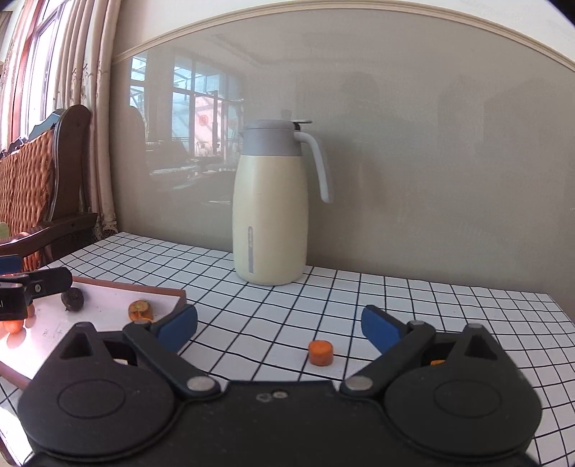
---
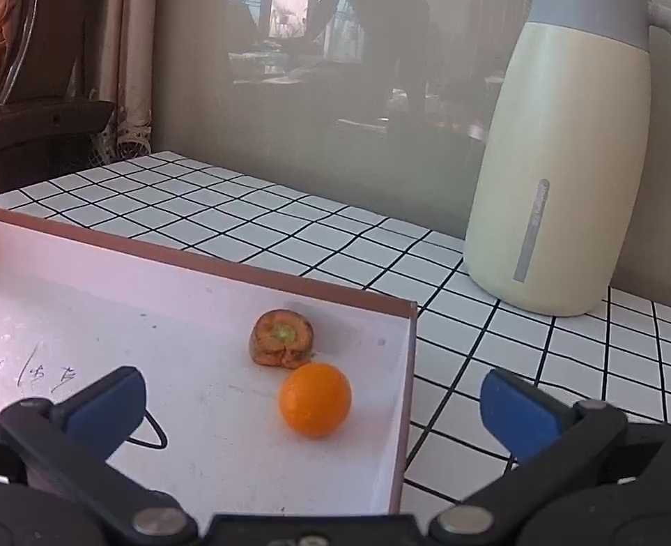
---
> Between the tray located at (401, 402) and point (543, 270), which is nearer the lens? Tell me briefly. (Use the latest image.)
It looks like the tray located at (401, 402) is nearer.
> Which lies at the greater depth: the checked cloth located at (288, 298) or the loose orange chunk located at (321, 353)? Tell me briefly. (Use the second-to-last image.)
the checked cloth
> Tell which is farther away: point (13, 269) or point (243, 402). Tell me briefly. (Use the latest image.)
Looks like point (13, 269).
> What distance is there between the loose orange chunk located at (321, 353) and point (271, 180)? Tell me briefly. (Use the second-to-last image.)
That's roughly 25.6 centimeters.
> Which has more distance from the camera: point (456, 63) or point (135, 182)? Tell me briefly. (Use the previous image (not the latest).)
Point (135, 182) lies farther out.
